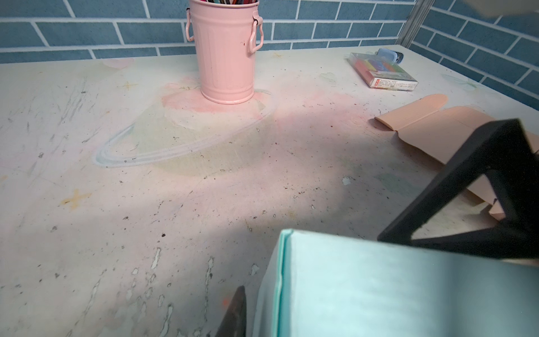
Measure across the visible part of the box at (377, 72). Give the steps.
Physical size ≈ 15.7 cm
Edge pixels: (349, 61), (415, 87)
Size in the image = √((415 - 349)² + (87 - 61)²) = 71 px
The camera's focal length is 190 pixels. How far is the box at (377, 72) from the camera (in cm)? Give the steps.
Distance = focal length · physical size / size in the image = 190 · 15.7 / 71 = 42.0 cm
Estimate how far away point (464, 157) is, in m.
0.09
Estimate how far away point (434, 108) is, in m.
0.36
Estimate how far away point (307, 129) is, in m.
0.29
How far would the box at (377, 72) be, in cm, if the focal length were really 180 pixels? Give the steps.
Distance = focal length · physical size / size in the image = 180 · 15.7 / 71 = 39.8 cm
